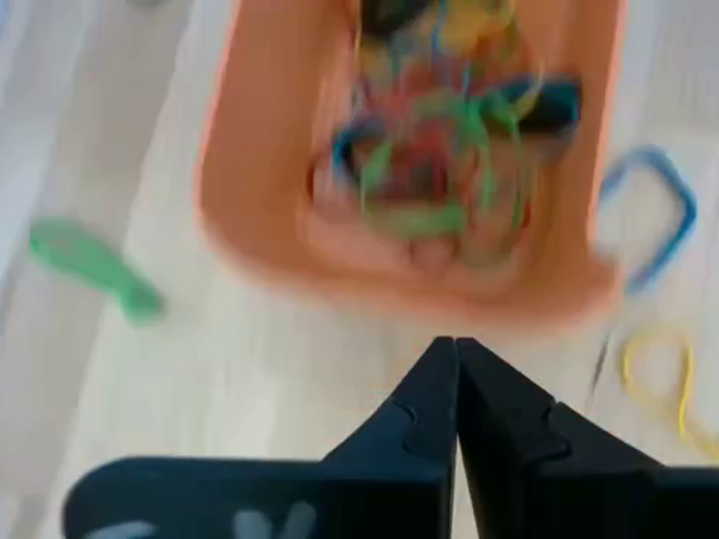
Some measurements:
What's the depth to pixel (523,90) (centimeters)?
About 20.8 cm from the camera.
Taking depth into account, what's the distance between pixel (393,147) and pixel (170,388) (centimeters)?
They're about 15.4 cm apart.
Depth of pixel (137,229) from the viewer (centimeters)?
About 24.6 cm.
